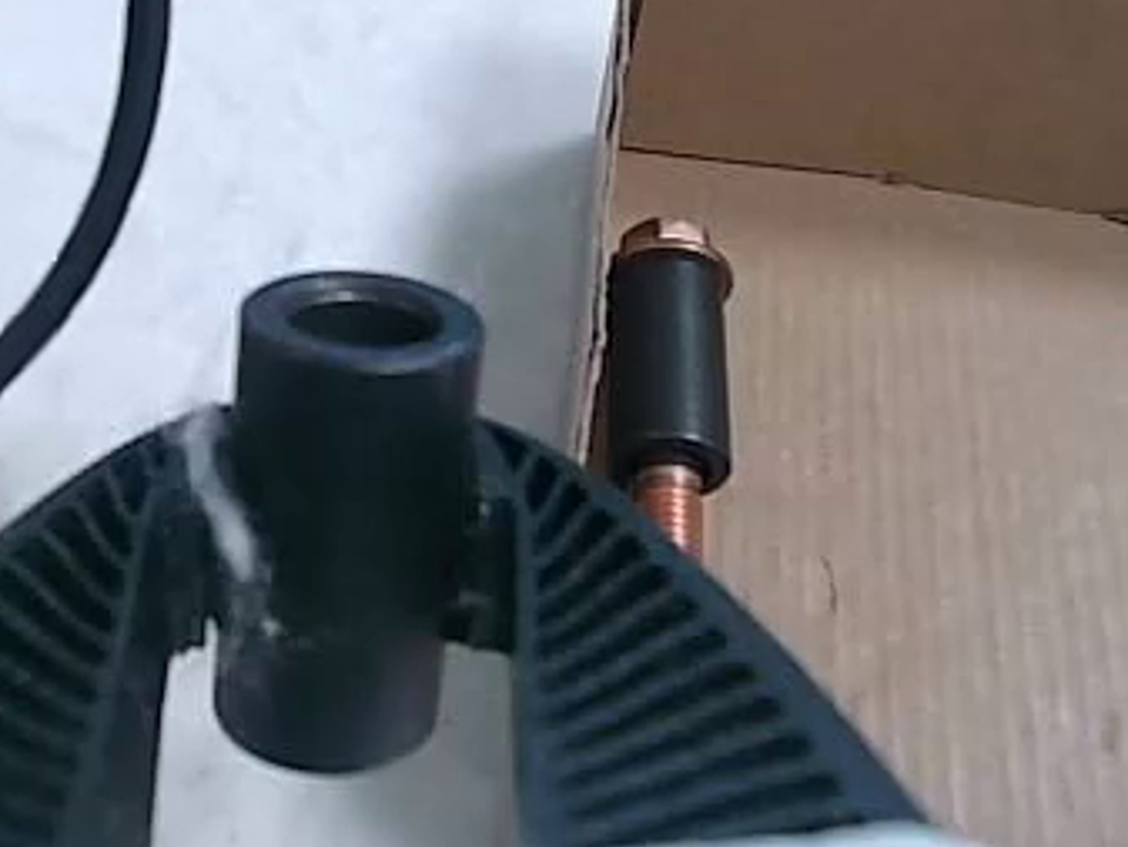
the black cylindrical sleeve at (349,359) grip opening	1.8cm
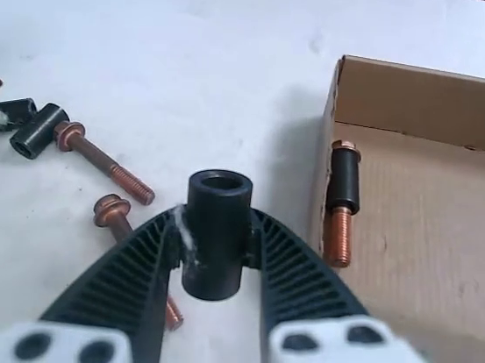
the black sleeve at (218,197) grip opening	2.2cm
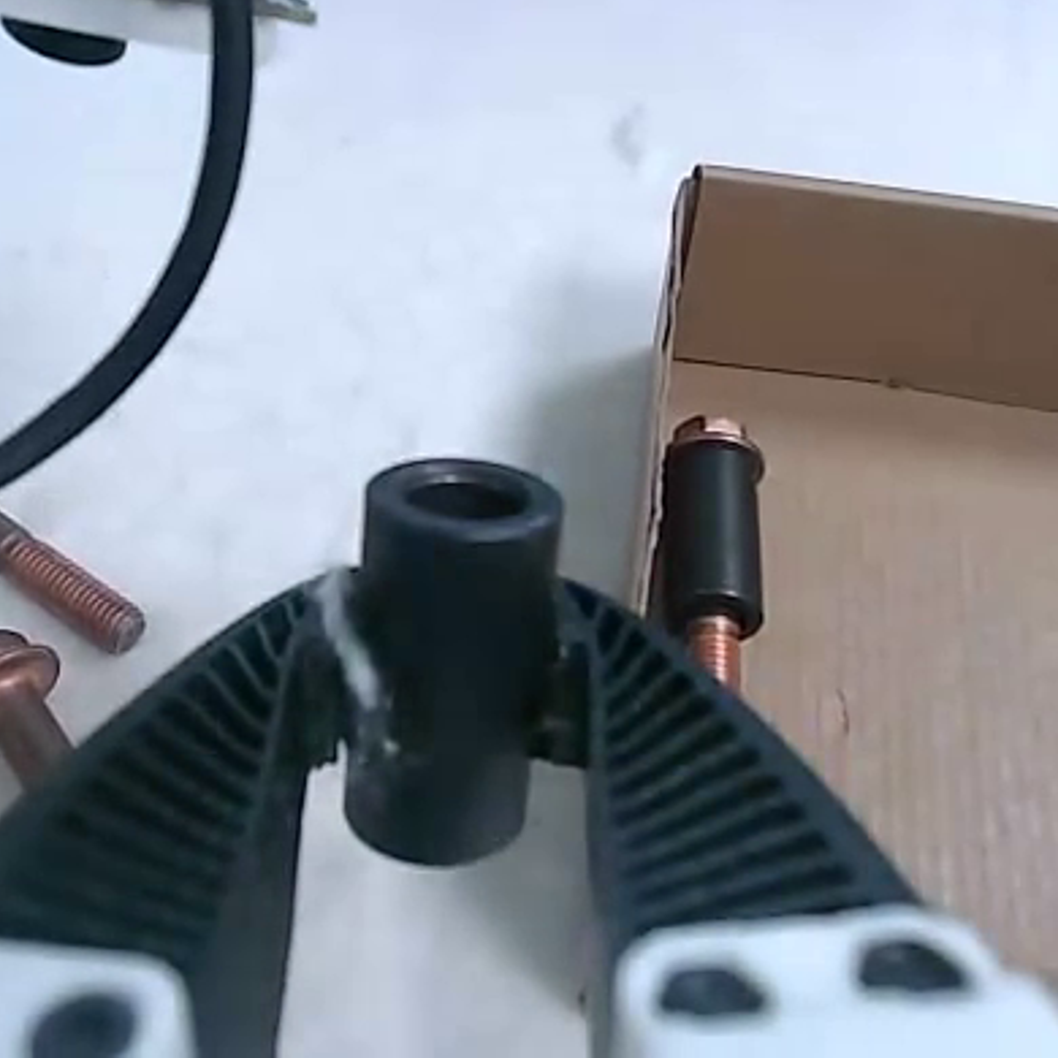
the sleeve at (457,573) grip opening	2.2cm
